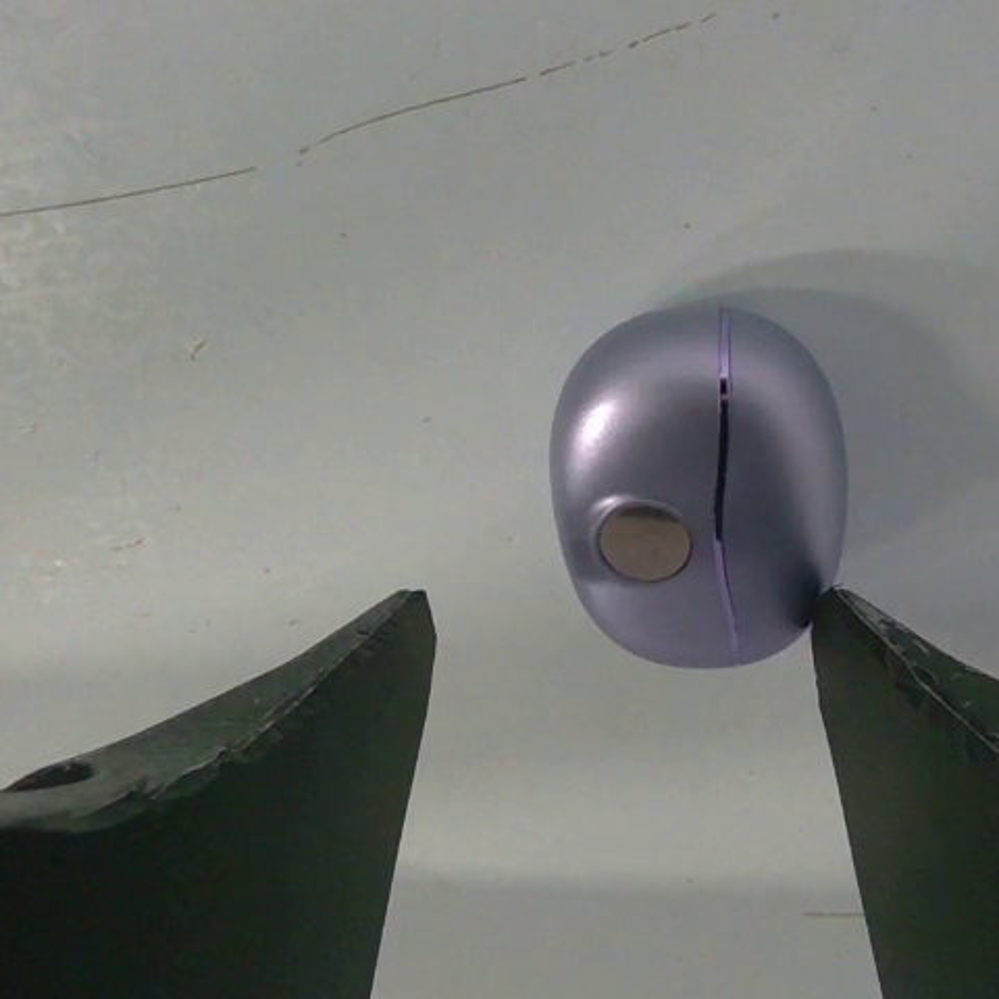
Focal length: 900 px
Operator: Ignore everything else; how wide is the case in centimeters?
Robot: About 4.7 centimeters.
Operator: distance camera the case
Report lengths in centimeters.
Robot: About 13.5 centimeters.
